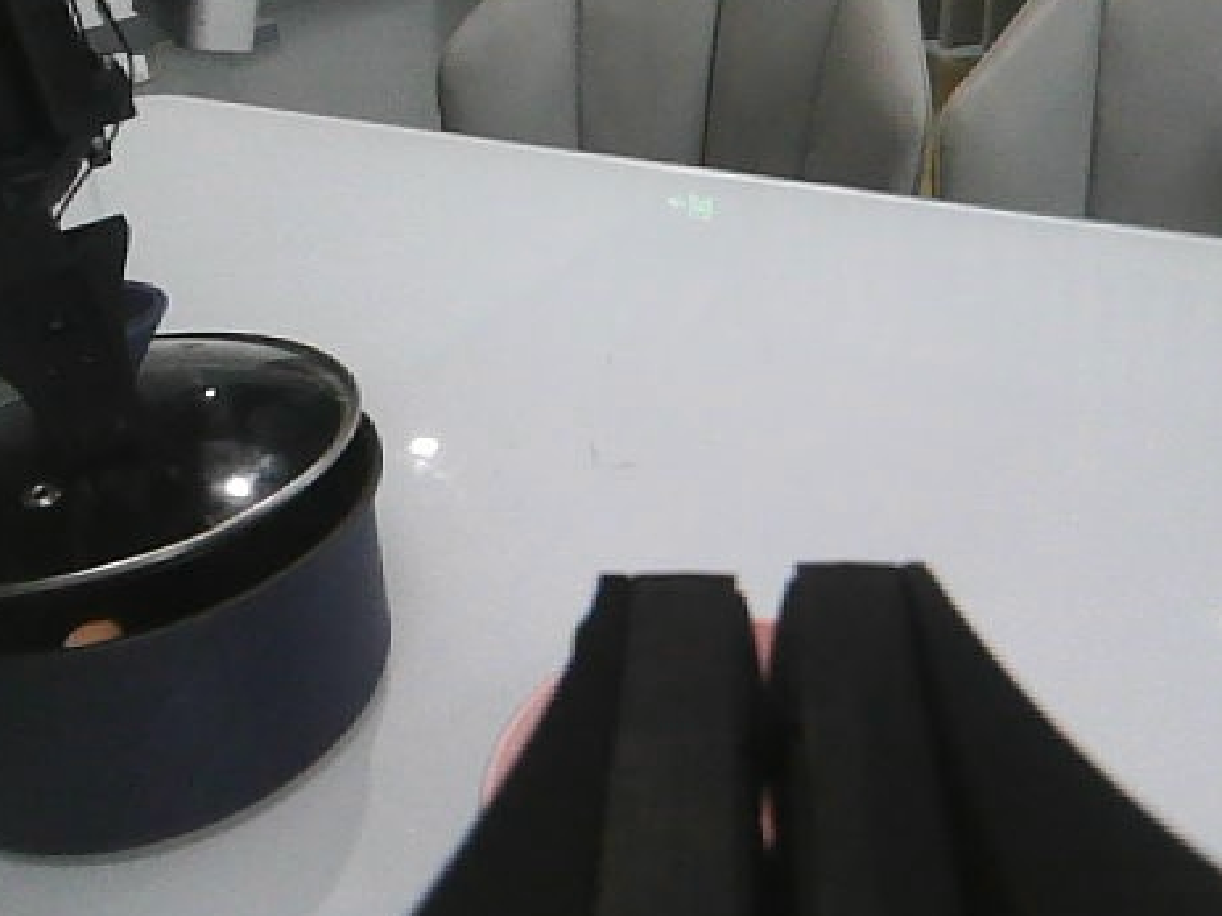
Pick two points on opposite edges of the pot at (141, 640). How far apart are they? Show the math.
Physical span ≈ 15.4 cm
Edges: (142, 370), (142, 843)
Span in the image = 843 − 370 = 473 px
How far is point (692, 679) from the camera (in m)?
0.099
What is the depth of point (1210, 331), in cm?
73.2
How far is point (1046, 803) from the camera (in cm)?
8.3
